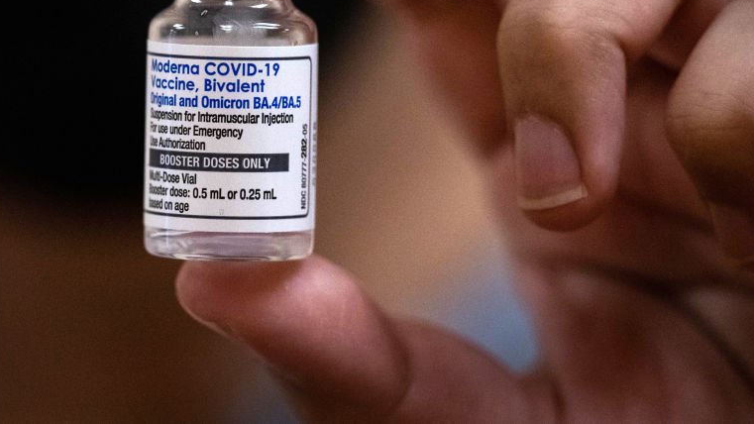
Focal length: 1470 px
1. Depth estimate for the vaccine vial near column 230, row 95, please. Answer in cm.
20 centimetres
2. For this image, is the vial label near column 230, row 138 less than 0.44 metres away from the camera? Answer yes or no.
yes
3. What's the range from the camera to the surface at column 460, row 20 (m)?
0.25 metres
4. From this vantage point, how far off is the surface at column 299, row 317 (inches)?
8 inches
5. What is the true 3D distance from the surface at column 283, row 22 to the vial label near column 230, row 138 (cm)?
2 centimetres
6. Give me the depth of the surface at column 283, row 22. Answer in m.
0.21 metres
